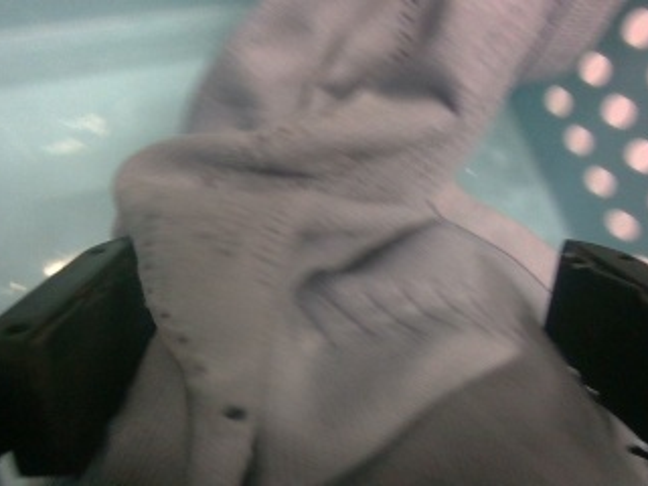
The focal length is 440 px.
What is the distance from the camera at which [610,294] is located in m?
0.08

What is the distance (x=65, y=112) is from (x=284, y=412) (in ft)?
0.41

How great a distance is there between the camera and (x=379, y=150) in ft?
0.31

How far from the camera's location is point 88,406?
0.07m

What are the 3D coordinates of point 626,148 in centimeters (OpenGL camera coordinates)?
(8.8, 2.7, -13.0)

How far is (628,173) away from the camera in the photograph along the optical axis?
0.431ft

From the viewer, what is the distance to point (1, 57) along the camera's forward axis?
0.461 feet

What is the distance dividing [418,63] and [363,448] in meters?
0.08

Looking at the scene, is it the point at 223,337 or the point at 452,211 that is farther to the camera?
the point at 452,211

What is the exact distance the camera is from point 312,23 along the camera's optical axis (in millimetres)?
100

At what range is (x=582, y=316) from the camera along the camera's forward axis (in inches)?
3.33

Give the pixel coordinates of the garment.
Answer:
(337, 203)

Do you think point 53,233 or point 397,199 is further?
point 53,233

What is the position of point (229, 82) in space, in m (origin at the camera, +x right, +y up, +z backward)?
(-0.021, 0.037, -0.099)

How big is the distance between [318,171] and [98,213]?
82 mm

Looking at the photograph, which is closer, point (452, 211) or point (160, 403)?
point (160, 403)

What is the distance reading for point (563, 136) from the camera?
0.489ft

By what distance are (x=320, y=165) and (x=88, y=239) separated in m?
0.08
